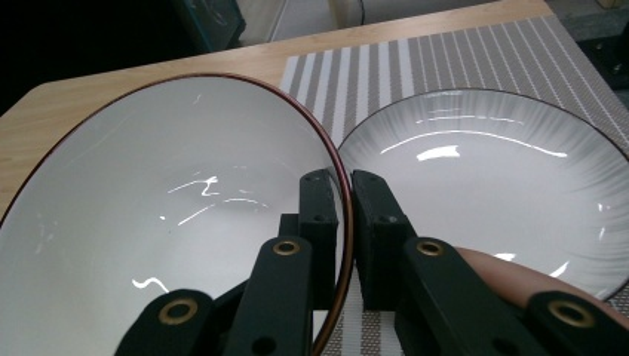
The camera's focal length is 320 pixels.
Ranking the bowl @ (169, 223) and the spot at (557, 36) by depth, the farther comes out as the spot at (557, 36).
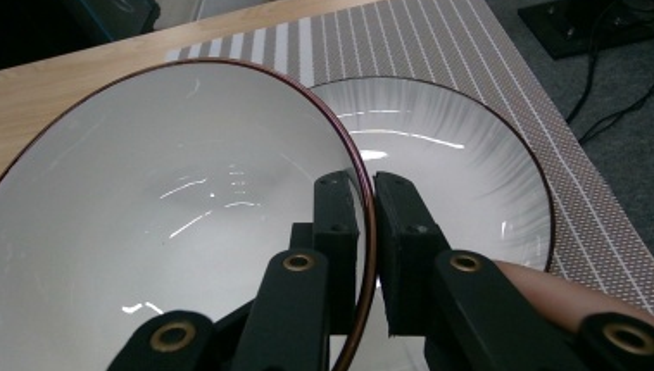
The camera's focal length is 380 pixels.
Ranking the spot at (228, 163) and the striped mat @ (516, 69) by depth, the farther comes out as the striped mat @ (516, 69).
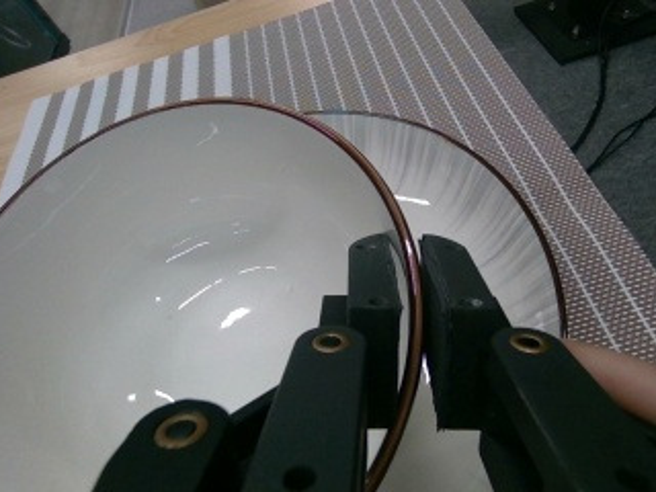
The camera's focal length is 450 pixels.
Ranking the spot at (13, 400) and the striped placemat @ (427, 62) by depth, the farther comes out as the striped placemat @ (427, 62).
